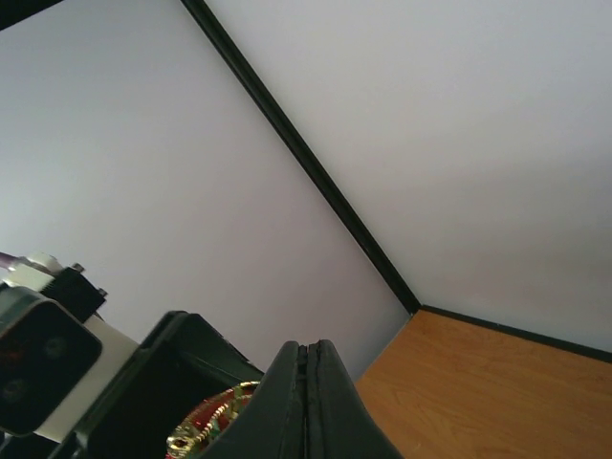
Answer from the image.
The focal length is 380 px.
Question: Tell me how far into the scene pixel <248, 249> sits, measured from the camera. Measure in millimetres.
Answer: 781 millimetres

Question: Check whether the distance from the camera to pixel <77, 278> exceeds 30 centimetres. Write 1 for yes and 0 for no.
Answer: 0

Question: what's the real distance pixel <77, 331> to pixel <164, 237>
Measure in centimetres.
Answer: 58.6 centimetres

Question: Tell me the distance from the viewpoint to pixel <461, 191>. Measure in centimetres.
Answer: 55.5 centimetres

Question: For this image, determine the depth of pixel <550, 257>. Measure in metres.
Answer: 0.511 metres

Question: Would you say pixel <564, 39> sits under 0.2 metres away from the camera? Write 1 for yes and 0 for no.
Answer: 0

